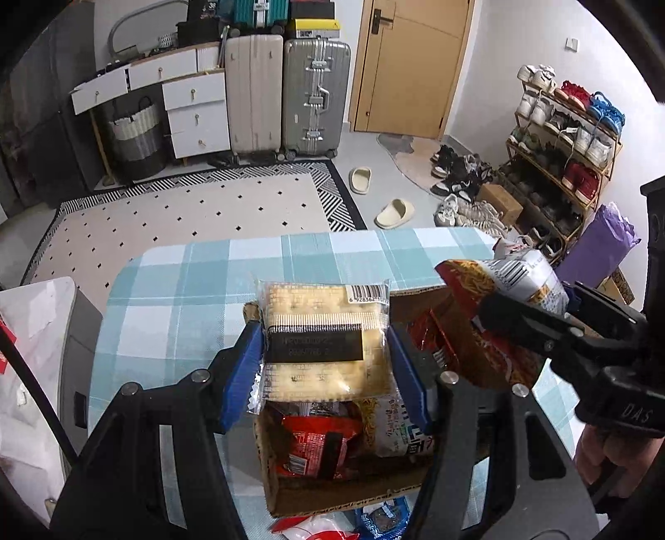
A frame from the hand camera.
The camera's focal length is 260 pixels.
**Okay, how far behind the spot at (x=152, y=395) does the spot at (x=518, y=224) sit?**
Estimated 118.5cm.

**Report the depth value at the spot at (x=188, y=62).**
It's 86.9cm away.

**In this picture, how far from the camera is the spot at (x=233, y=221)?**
It's roughly 106.5cm from the lens.

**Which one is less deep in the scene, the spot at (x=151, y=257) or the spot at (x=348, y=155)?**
I'd say the spot at (x=151, y=257).

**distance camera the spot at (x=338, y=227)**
109.1cm.

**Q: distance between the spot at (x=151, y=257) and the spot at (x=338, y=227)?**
83.5cm

